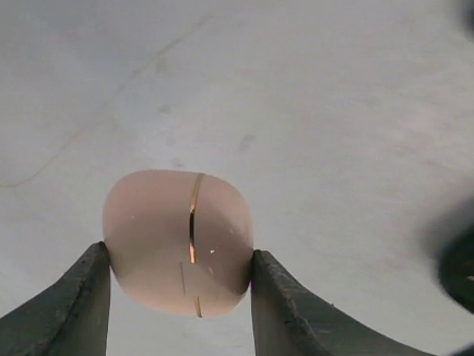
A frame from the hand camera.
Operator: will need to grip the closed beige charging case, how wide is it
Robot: That'd be about 0.042 metres.
